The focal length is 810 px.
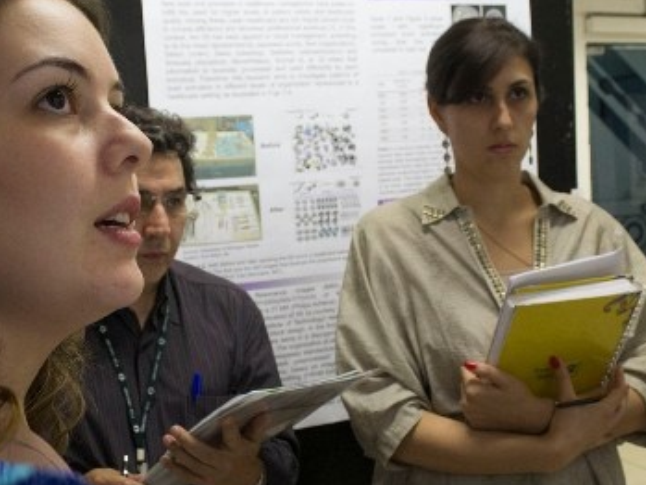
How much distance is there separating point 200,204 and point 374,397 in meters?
0.66

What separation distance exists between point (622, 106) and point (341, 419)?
4.59m

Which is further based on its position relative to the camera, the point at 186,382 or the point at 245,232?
the point at 245,232

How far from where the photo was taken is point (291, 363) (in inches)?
78.7

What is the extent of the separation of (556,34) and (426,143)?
50 cm

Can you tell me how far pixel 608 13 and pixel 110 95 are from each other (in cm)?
549

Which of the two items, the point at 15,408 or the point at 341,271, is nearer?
the point at 15,408

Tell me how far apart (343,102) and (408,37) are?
26cm

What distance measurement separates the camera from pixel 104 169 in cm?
74

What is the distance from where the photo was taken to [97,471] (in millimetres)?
1338

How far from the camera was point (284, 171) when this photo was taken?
6.47ft

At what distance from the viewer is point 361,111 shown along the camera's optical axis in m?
2.05

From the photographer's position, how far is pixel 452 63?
1.61 metres

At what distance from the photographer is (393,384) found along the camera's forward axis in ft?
4.94

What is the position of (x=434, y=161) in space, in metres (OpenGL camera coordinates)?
(0.29, 0.21, -2.14)

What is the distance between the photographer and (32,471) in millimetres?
497

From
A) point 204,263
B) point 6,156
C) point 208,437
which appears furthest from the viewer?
point 204,263

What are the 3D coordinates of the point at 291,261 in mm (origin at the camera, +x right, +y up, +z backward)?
(-78, -47, -1989)

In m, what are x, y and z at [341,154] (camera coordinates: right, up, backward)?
(0.05, 0.22, -2.04)

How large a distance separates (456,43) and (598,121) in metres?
4.52

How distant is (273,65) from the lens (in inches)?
76.6

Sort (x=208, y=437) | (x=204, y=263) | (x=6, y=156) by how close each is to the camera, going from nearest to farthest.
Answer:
(x=6, y=156), (x=208, y=437), (x=204, y=263)

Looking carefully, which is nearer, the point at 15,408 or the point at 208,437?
the point at 15,408
